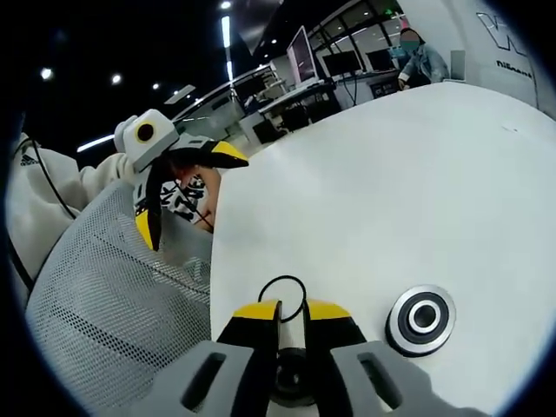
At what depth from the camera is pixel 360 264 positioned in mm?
132

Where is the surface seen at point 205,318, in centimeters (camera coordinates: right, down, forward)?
(-9.4, 12.3, 17.6)

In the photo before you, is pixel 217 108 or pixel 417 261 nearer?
pixel 417 261

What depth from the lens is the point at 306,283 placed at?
0.142 m

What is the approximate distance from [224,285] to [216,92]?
509.6cm

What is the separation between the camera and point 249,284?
0.167 metres

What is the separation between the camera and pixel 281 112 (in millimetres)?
3173

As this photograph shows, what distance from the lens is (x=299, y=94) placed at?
1.871ft

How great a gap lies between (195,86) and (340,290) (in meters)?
5.244

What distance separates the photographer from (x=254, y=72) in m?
3.577

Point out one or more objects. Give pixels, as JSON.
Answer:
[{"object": "ring", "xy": [283, 292]}]

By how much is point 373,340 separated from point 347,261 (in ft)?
0.224

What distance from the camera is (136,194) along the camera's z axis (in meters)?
0.169

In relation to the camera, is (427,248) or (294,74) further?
(294,74)

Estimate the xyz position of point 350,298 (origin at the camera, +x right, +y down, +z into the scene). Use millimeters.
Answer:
(46, 60, 115)

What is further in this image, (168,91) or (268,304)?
(168,91)

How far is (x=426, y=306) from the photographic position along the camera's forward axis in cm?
6.9

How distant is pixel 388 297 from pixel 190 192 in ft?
2.330
